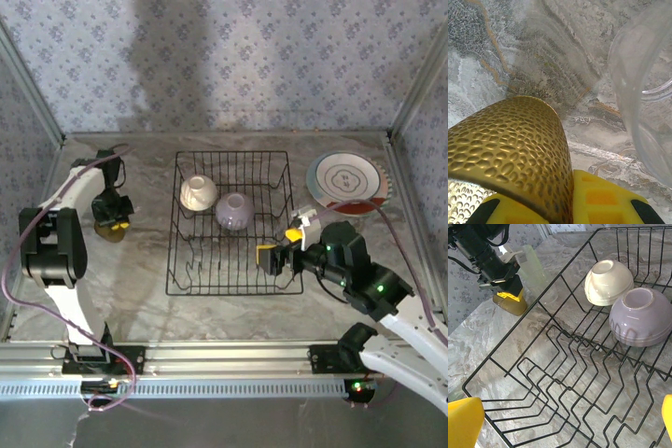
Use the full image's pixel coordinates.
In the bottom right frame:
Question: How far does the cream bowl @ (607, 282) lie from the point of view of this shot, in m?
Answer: 0.372 metres or so.

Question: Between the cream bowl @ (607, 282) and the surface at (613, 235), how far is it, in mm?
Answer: roughly 345 millimetres

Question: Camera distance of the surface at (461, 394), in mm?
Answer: It's 473 millimetres away.

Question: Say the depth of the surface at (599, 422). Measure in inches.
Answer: About 11.8 inches from the camera.

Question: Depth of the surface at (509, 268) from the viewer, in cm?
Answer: Estimated at 42.6 centimetres.

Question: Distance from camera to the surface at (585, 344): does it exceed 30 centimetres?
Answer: Yes

